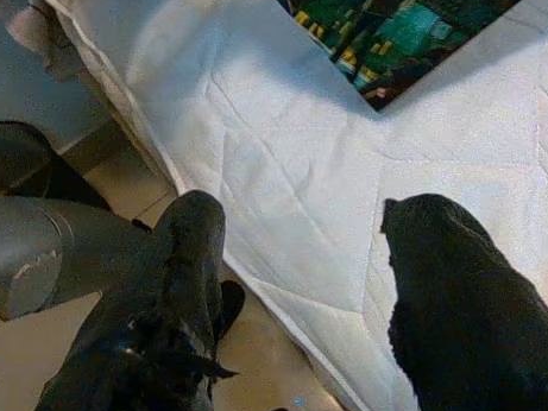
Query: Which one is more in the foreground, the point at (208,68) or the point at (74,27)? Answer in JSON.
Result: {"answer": "point at (208,68)"}
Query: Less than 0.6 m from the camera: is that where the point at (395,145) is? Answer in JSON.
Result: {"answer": true}
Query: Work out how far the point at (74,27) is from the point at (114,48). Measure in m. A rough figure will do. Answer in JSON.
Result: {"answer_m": 0.10}
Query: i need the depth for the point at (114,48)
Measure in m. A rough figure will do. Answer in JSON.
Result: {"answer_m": 0.44}
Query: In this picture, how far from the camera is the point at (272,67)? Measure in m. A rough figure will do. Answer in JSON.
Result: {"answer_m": 0.34}
